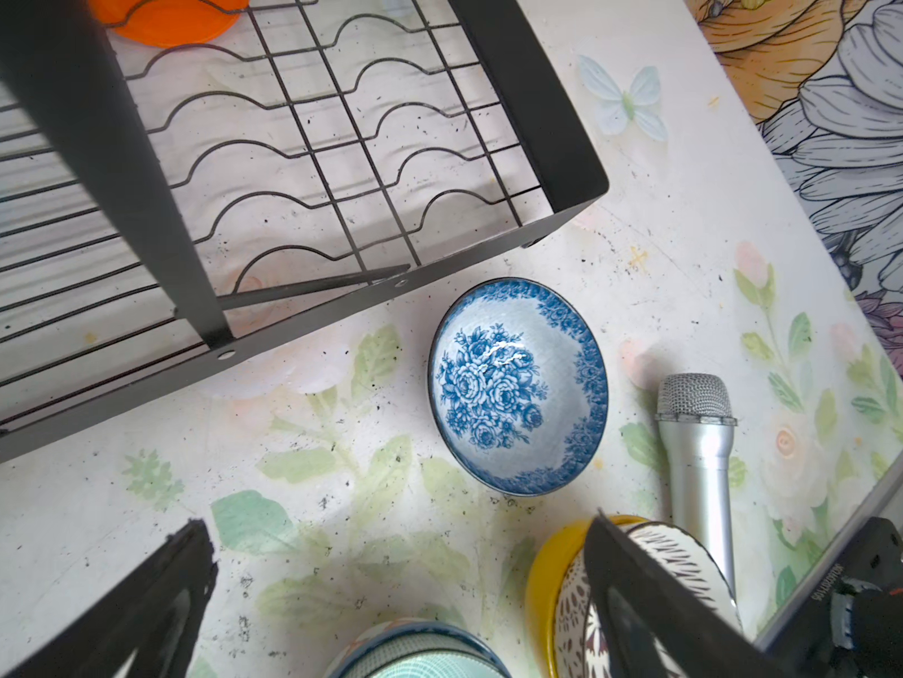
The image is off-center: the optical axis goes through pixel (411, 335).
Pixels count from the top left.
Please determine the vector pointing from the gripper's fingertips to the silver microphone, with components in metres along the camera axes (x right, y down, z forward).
(0.213, 0.013, 0.177)
